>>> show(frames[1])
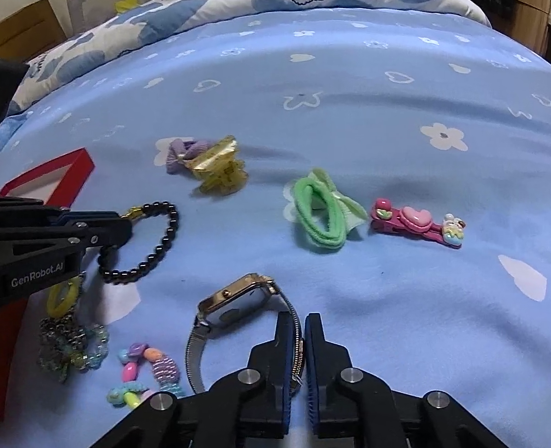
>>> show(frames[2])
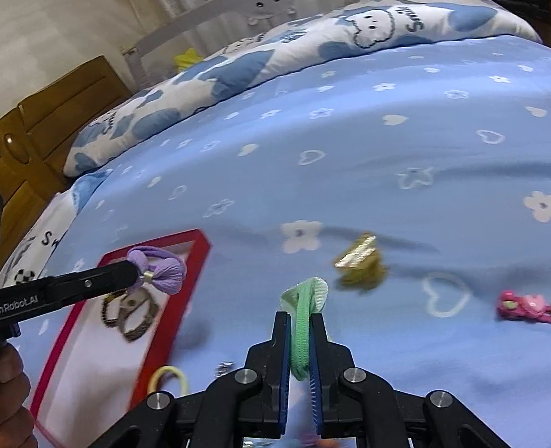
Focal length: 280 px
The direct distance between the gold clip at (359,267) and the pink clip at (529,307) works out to five inches.
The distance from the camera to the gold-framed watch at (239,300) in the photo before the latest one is five inches.
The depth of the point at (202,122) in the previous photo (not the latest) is eleven inches.
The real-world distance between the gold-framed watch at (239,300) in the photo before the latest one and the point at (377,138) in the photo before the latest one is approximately seven inches.
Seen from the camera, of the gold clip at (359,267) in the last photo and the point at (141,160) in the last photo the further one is the point at (141,160) in the last photo.
